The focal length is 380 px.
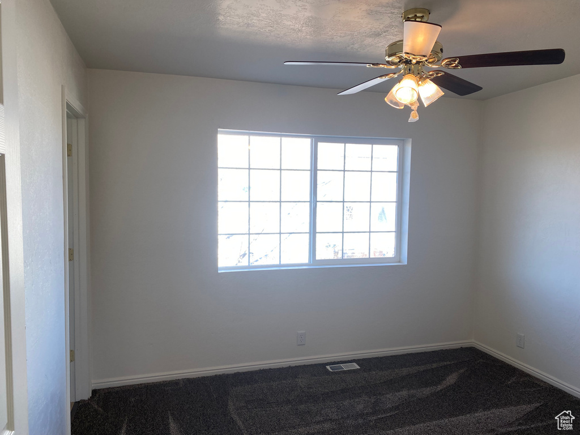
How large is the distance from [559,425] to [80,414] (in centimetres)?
318

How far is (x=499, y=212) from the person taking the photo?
3.55 metres

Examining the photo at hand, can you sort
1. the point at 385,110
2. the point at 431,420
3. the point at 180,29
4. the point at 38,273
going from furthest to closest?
the point at 385,110
the point at 431,420
the point at 180,29
the point at 38,273

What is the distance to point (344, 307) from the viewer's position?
3449 millimetres

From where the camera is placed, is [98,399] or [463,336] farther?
[463,336]

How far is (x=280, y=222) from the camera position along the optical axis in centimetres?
339

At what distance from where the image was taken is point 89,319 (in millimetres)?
2828

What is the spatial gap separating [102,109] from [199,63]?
2.75ft

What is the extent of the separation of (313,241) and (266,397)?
135 centimetres

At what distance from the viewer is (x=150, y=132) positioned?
293 cm

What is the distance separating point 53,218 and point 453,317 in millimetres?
3521

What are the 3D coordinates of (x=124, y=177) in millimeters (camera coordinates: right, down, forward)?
(-1274, -312, 2902)

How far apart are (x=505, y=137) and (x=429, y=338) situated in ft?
6.65

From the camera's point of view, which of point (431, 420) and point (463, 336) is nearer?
point (431, 420)

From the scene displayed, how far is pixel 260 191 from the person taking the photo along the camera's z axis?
3.33 metres

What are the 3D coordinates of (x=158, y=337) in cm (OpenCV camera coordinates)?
(-105, 96, 304)

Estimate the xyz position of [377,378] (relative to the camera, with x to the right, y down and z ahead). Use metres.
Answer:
(0.72, 1.32, 3.11)

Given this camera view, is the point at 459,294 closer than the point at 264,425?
No

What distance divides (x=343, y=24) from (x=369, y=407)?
97.6 inches

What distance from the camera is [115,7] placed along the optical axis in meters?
1.86

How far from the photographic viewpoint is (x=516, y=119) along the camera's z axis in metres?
3.36

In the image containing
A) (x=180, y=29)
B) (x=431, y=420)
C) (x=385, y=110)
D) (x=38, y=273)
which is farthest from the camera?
(x=385, y=110)

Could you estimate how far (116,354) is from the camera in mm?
2955
